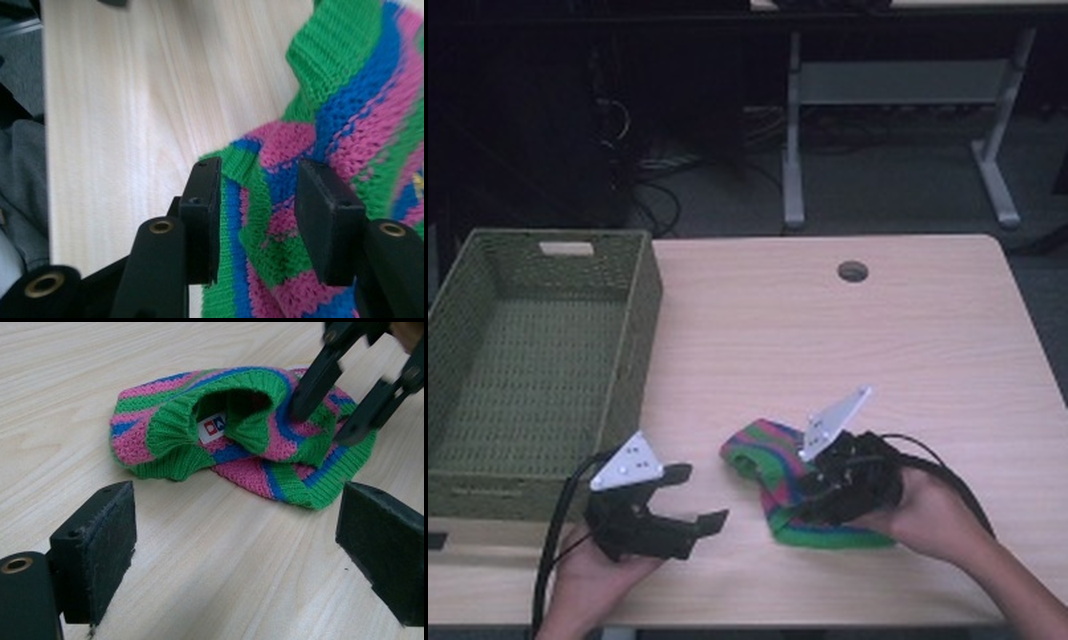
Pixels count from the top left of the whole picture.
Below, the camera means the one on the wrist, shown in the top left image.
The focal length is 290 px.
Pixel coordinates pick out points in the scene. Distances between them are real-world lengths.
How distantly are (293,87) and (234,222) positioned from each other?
0.277ft

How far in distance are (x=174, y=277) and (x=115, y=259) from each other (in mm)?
116

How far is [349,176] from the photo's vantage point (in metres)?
0.076

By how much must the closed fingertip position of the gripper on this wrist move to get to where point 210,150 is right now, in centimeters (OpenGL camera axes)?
(-1.7, 1.1, -5.1)

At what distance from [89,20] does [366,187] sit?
0.214 metres

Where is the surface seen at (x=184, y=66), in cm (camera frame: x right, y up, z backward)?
(-1.7, 5.8, -18.3)

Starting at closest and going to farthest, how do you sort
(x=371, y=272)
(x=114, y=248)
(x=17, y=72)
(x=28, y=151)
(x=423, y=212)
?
(x=371, y=272), (x=423, y=212), (x=114, y=248), (x=28, y=151), (x=17, y=72)

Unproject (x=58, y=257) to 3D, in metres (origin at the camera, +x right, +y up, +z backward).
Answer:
(-0.081, -0.053, -0.158)

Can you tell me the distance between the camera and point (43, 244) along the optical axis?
0.843 feet

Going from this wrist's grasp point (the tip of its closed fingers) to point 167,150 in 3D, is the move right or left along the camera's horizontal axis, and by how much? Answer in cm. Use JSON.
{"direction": "left", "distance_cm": 4.1}

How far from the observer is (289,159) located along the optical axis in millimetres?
104

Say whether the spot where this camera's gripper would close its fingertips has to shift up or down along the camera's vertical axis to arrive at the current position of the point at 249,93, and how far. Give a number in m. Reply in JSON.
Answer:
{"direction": "up", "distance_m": 0.045}

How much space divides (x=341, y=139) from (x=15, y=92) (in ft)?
3.943

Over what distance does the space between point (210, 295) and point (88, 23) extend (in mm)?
197

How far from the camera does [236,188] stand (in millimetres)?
142

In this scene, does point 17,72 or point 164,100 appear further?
point 17,72

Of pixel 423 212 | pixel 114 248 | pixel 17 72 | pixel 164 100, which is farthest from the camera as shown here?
pixel 17 72

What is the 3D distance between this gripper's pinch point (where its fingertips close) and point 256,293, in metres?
0.059

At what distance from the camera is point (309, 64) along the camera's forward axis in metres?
0.080

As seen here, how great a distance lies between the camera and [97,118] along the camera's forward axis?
0.598 feet

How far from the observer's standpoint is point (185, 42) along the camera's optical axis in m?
0.189

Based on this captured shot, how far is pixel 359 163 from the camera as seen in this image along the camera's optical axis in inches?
2.98

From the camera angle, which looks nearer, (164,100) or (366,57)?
(366,57)

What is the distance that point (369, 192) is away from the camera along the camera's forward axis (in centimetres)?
7.6

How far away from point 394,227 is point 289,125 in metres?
0.056

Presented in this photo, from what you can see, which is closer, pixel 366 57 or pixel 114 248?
pixel 366 57

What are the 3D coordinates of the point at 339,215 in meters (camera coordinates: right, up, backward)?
(0.029, -0.013, -0.063)
